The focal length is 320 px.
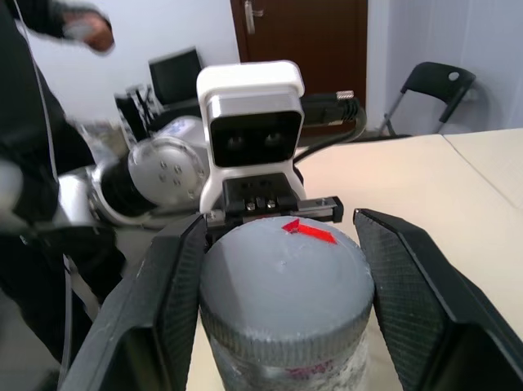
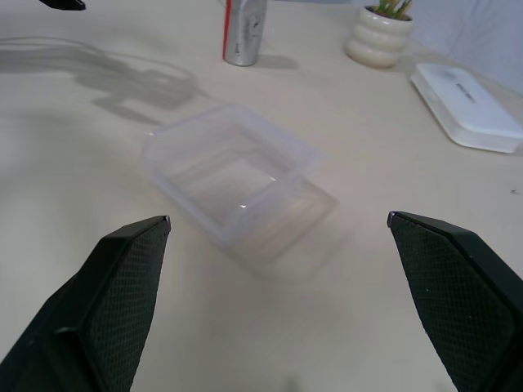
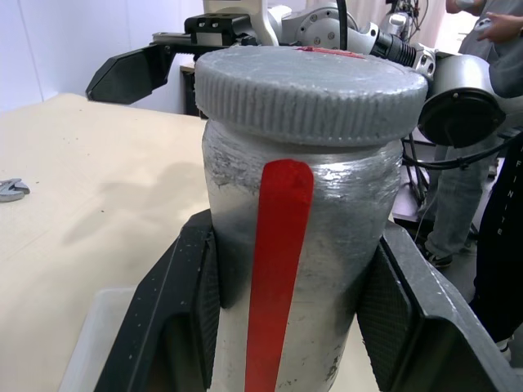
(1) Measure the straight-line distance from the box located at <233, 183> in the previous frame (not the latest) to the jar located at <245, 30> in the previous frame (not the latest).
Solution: I get 0.260 meters.
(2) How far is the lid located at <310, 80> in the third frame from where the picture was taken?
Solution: Looks like 0.057 meters.
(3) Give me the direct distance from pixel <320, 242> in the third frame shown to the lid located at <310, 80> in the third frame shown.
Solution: ~0.031 meters
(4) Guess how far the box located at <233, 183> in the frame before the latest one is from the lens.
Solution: 0.277 meters.
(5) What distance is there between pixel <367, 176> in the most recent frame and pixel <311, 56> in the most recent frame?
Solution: The distance is about 0.035 meters.
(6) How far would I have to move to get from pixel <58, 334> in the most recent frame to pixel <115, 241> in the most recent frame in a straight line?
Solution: 0.123 meters
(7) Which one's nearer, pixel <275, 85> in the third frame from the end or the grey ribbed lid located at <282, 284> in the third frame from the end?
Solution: The grey ribbed lid located at <282, 284> in the third frame from the end is closer.
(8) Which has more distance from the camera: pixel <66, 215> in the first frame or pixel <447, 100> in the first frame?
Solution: Pixel <447, 100> in the first frame, by depth.
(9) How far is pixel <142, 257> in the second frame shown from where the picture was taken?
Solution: I'd say 0.078 meters.
